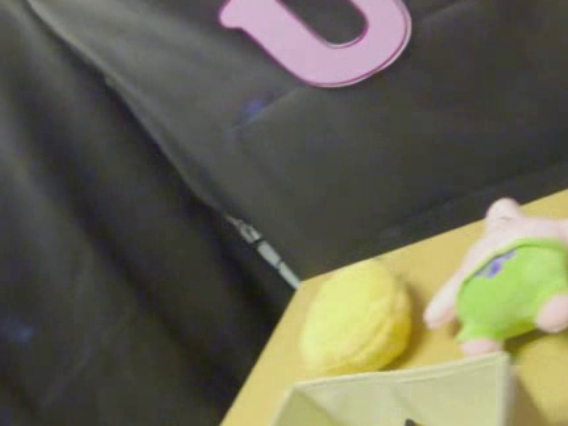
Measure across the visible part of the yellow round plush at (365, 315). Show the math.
Physical size: about 14.0 cm
Edge pixels: (305, 323), (412, 309)
Size in the image = sqrt((412 - 305)^2 + (323 - 309)^2) = 108 px
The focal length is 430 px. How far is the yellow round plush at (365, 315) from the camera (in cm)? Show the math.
Depth = focal length * physical size / size in the image = 430 * 14.0 / 108 = 55.7 cm
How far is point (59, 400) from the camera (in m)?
0.648
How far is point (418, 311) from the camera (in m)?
0.584
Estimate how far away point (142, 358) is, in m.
0.764
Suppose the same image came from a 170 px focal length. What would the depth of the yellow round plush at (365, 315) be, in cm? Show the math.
Depth = focal length * physical size / size in the image = 170 * 14.0 / 108 = 22.0 cm
